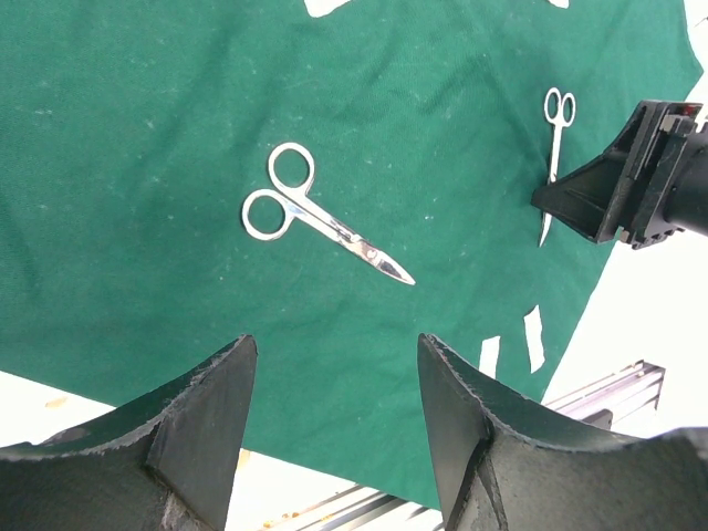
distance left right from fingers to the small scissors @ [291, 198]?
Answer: Left: 0.029 m.
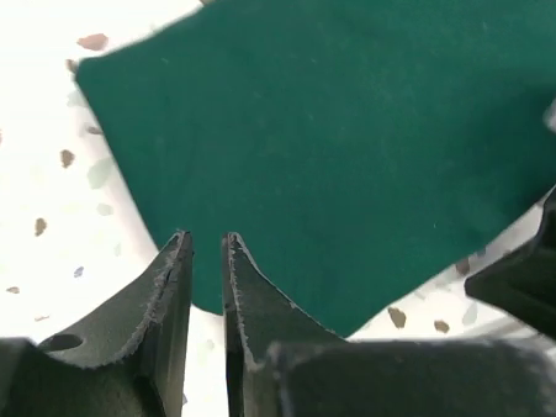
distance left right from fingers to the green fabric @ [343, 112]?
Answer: Right: 0.081 m.
